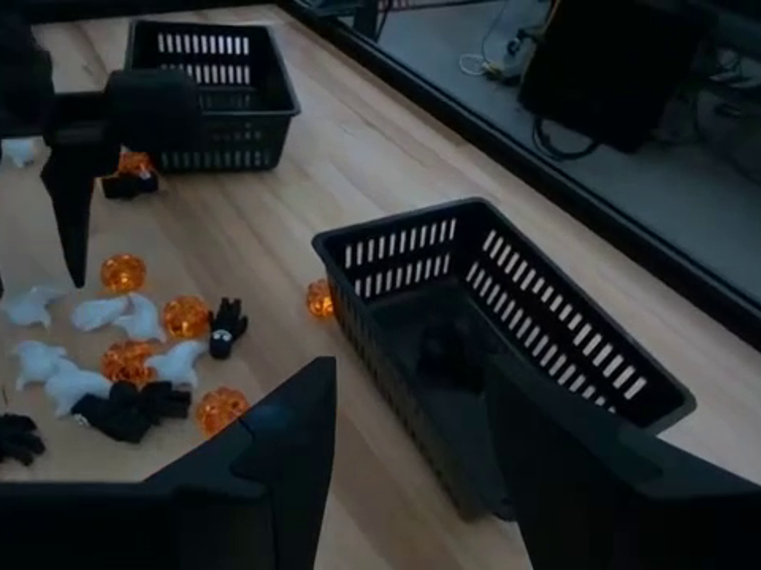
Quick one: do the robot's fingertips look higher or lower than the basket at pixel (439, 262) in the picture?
Lower.
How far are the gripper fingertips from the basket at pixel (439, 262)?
0.21 meters.
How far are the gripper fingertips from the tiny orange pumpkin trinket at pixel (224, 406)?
0.16 meters.
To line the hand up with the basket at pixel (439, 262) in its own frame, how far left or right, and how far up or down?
0.03 meters right and 0.04 meters down.
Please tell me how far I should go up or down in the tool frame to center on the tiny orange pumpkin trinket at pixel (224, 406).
0.08 meters down.
